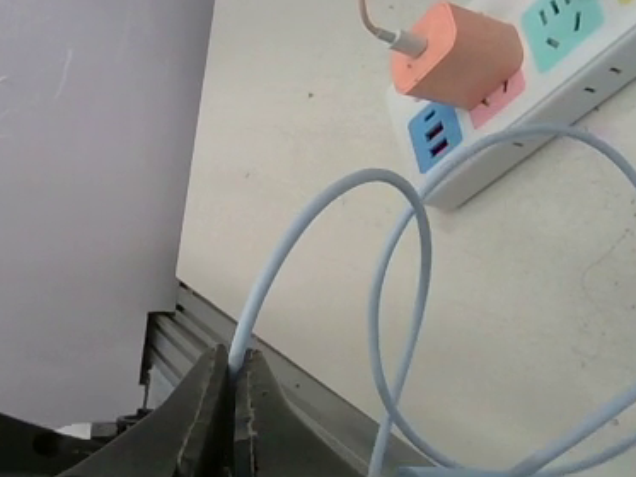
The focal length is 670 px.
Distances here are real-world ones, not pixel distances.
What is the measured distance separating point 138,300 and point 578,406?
610 mm

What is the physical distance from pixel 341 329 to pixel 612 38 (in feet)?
0.863

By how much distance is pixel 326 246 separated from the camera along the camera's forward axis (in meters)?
0.502

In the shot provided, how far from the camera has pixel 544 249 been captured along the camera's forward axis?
33.2 cm

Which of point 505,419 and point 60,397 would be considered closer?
point 505,419

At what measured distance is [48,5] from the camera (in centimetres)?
71.3

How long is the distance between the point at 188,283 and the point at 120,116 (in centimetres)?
20.9

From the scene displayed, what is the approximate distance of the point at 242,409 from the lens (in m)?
0.105

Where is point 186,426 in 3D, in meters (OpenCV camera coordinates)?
(-0.019, 0.028, 0.095)

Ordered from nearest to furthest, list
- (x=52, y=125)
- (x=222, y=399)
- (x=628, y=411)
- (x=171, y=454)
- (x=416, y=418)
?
(x=171, y=454), (x=222, y=399), (x=628, y=411), (x=416, y=418), (x=52, y=125)

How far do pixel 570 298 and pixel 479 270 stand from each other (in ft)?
0.195

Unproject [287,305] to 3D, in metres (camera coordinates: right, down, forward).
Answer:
(-0.026, 0.056, 0.546)

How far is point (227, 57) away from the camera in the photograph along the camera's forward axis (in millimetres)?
707

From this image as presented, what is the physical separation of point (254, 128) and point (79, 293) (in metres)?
0.313

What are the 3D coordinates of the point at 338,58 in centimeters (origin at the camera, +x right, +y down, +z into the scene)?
(1.4, -13.3, 51.4)

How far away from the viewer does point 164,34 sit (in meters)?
0.778

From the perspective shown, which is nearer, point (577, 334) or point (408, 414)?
point (577, 334)

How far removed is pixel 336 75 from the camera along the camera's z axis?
1.685 feet

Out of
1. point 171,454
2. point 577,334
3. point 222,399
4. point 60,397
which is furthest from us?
point 60,397

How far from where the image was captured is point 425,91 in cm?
32.1

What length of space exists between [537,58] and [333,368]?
0.257 metres

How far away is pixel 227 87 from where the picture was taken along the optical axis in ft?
2.298

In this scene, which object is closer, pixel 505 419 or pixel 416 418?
pixel 505 419
